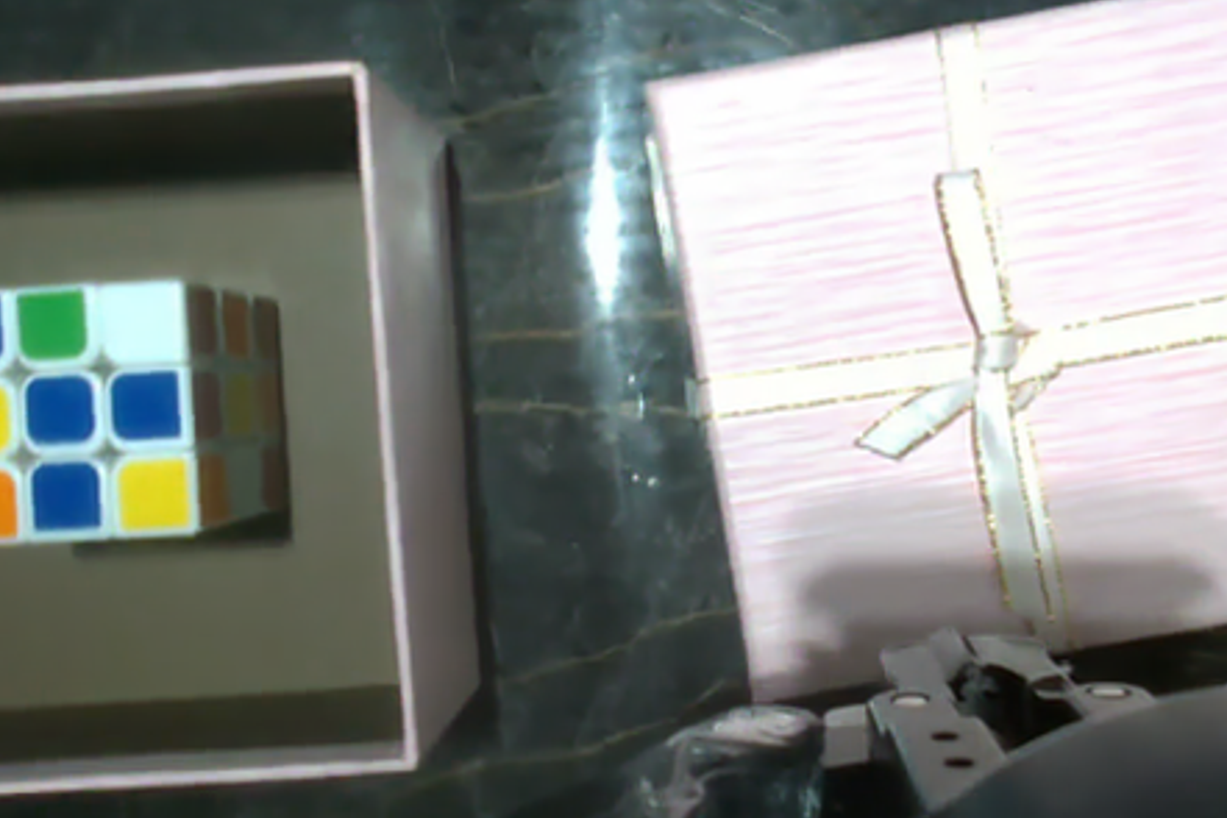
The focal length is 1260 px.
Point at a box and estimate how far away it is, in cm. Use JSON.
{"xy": [243, 655], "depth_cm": 32.8}
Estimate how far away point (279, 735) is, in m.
0.284
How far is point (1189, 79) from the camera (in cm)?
29.9
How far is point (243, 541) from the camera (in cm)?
32.9
